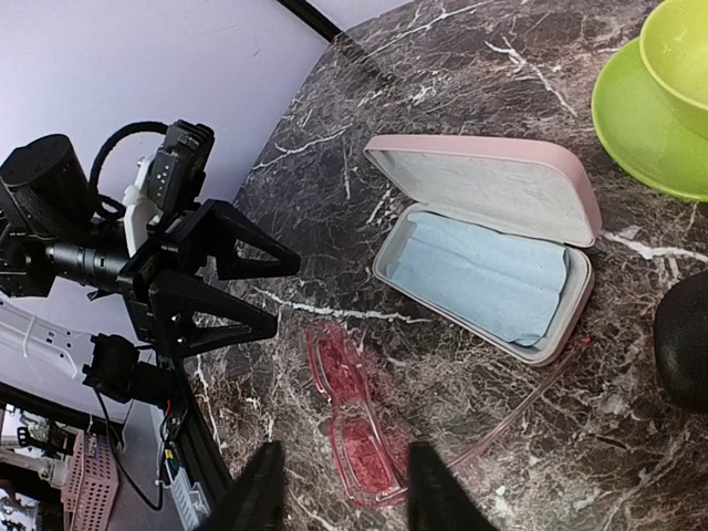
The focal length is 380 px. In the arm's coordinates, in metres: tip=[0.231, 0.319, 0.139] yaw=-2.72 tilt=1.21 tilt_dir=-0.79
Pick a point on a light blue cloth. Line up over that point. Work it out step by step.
Light blue cloth: pixel (500, 281)
Spot straight below the gripper: (515, 465)
Offset right in the picture ≈ 0.014 m, after correcting for the viewing angle (in raw pixels, the point is left of the landing spot)
Offset up in the picture ≈ 0.110 m
Picture right, in the arm's axes = (cos(yaw), sin(yaw)) = (cos(-2.72), sin(-2.72)) = (-0.912, -0.409)
Picture up, in the arm's axes = (-sin(yaw), cos(yaw)) = (0.409, -0.912)
Move = offset right × picture right + offset up × picture up = 0.014 × (-0.912, -0.409) + 0.110 × (0.409, -0.912) = (0.032, -0.106) m
New position = tip + move = (0.231, 0.319) + (0.032, -0.106) = (0.263, 0.213) m
Length of the move = √(0.032² + (-0.106)²) = 0.111 m
Lined up already (within 0.02 m)? 0.111 ≥ 0.02, so no
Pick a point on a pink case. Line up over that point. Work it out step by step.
Pink case: pixel (505, 185)
Spot straight below the gripper: (515, 465)
Offset right in the picture ≈ 0.044 m, after correcting for the viewing angle (in raw pixels, the point is left of the landing spot)
Offset up in the picture ≈ 0.146 m
Picture right, in the arm's axes = (cos(yaw), sin(yaw)) = (cos(-2.72), sin(-2.72)) = (-0.912, -0.409)
Picture up, in the arm's axes = (-sin(yaw), cos(yaw)) = (0.409, -0.912)
Move = offset right × picture right + offset up × picture up = 0.044 × (-0.912, -0.409) + 0.146 × (0.409, -0.912) = (0.020, -0.151) m
New position = tip + move = (0.231, 0.319) + (0.020, -0.151) = (0.251, 0.168) m
Length of the move = √(0.020² + (-0.151)²) = 0.152 m
Lined up already (within 0.02 m)? 0.152 ≥ 0.02, so no
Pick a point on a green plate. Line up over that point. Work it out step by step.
Green plate: pixel (662, 154)
Spot straight below the gripper: (515, 465)
Offset right in the picture ≈ 0.144 m
Offset up in the picture ≈ 0.136 m
Picture right, in the arm's axes = (cos(yaw), sin(yaw)) = (cos(-2.72), sin(-2.72)) = (-0.912, -0.409)
Picture up, in the arm's axes = (-sin(yaw), cos(yaw)) = (0.409, -0.912)
Move = offset right × picture right + offset up × picture up = 0.144 × (-0.912, -0.409) + 0.136 × (0.409, -0.912) = (-0.076, -0.183) m
New position = tip + move = (0.231, 0.319) + (-0.076, -0.183) = (0.155, 0.136) m
Length of the move = √((-0.076)² + (-0.183)²) = 0.198 m
Lined up already (within 0.02 m)? 0.198 ≥ 0.02, so no
